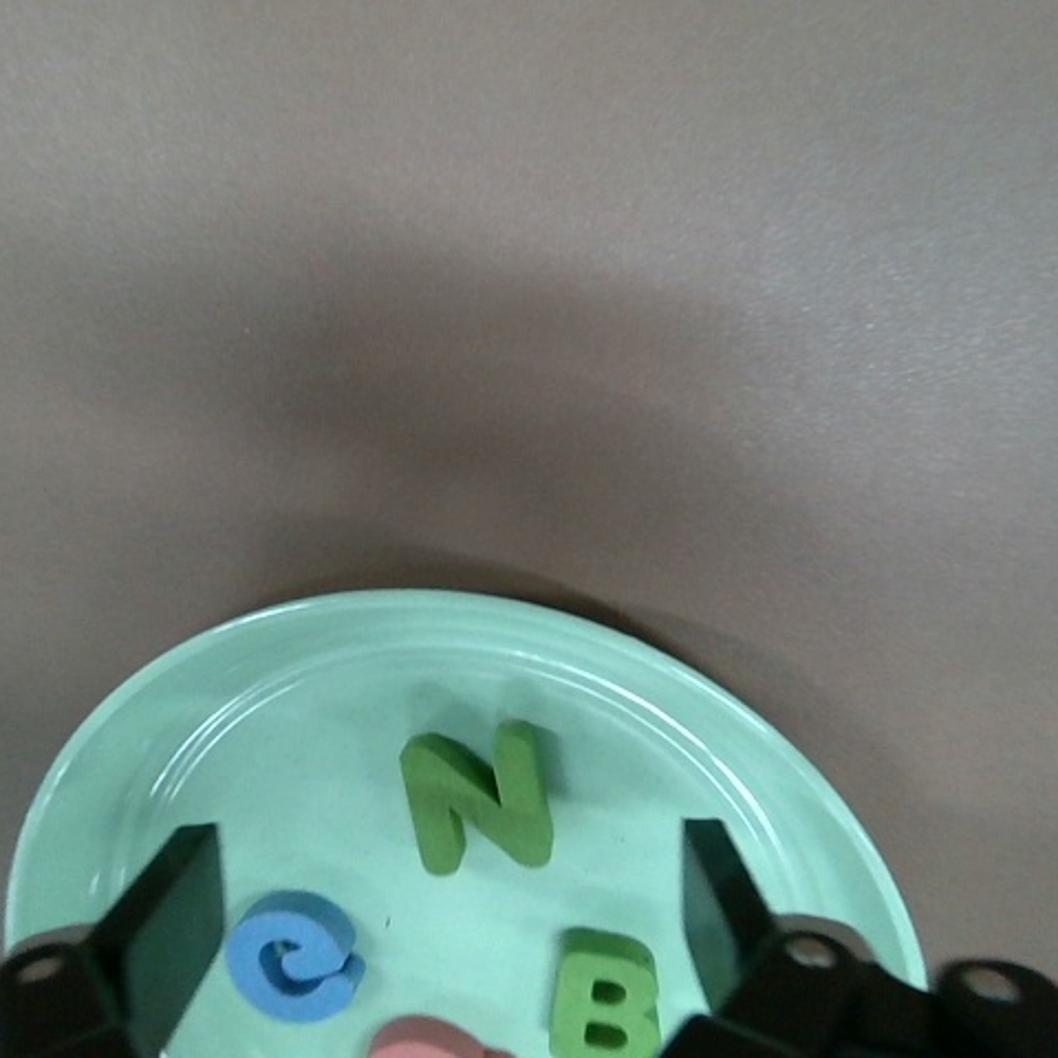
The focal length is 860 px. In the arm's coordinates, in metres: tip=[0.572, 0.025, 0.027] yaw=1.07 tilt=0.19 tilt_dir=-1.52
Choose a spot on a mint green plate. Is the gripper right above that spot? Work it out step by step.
Mint green plate: pixel (195, 728)
Where the gripper would land: (470, 793)
Error right in the picture: about -0.061 m
Error up in the picture: about 0.011 m
Picture right, in the arm's axes = (cos(yaw), sin(yaw)) = (cos(1.07), sin(1.07)) = (0.480, 0.877)
Picture up, in the arm's axes = (-sin(yaw), cos(yaw)) = (-0.877, 0.480)
Move = error right * picture right + error up * picture up = -0.061 * (0.480, 0.877) + 0.011 * (-0.877, 0.480) = (-0.039, -0.048) m
Goal = tip + move = (0.572, 0.025) + (-0.039, -0.048) = (0.533, -0.023) m
Length of the move = sqrt((-0.039)^2 + (-0.048)^2) = 0.062 m
Lined up (within 0.02 m)? 0.062 >= 0.02, so no
